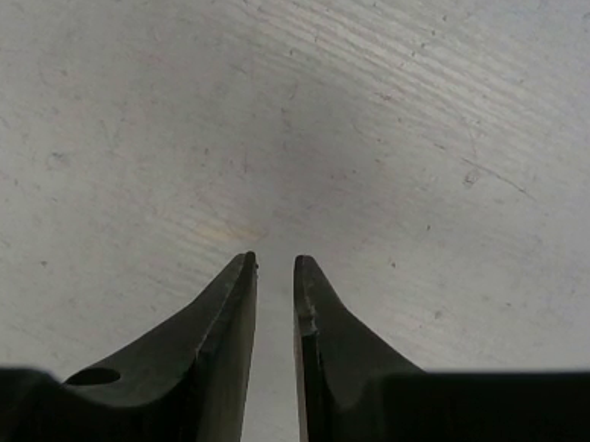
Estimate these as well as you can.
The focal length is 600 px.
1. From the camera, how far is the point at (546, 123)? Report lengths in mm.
195 mm
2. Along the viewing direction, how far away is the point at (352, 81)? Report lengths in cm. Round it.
19 cm
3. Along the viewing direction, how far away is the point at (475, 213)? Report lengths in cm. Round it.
20 cm
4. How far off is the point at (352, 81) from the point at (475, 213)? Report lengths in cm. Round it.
6 cm
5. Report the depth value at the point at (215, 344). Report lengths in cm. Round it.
9 cm
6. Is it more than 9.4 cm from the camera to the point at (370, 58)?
yes
